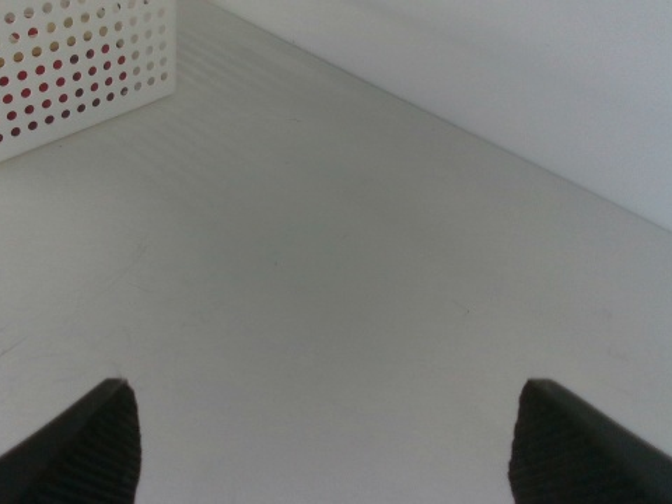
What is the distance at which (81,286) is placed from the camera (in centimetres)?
45.1

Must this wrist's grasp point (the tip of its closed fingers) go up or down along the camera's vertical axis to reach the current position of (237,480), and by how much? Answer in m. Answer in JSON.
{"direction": "down", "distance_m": 0.099}

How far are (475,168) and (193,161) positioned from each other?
0.263 metres

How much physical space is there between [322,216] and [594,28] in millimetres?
267

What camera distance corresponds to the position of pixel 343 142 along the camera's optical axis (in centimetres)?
61.5

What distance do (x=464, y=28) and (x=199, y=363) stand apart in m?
0.403

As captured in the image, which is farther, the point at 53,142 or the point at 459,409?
the point at 53,142

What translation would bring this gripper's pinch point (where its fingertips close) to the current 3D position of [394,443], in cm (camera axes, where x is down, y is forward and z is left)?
(8.5, 27.0, -3.6)

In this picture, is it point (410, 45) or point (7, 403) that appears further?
point (410, 45)

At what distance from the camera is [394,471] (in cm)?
37.6

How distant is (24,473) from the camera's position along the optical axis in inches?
3.15

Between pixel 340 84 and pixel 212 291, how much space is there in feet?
1.095

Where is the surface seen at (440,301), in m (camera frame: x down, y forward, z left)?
(0.037, 0.481, -0.078)

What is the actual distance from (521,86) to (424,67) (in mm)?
107

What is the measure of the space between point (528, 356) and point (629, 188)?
0.734ft

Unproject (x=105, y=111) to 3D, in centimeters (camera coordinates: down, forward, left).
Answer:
(-13.5, 59.6, 22.0)

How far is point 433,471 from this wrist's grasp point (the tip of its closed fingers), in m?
0.284

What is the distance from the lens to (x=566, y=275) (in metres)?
0.514

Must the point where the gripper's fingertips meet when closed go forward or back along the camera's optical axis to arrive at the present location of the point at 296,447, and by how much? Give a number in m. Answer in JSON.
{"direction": "forward", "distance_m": 0.261}

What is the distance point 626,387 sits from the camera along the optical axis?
440 millimetres

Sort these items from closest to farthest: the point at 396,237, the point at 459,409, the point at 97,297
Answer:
the point at 459,409, the point at 97,297, the point at 396,237

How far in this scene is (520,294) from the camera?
49.3cm

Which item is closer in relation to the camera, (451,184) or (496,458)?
(496,458)

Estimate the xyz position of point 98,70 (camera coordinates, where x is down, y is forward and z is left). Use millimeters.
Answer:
(-165, 566, 216)

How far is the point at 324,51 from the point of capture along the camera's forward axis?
745mm

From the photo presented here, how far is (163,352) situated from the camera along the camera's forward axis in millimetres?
418

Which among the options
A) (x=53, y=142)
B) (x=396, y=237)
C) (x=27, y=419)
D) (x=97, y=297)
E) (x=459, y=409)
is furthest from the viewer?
(x=53, y=142)
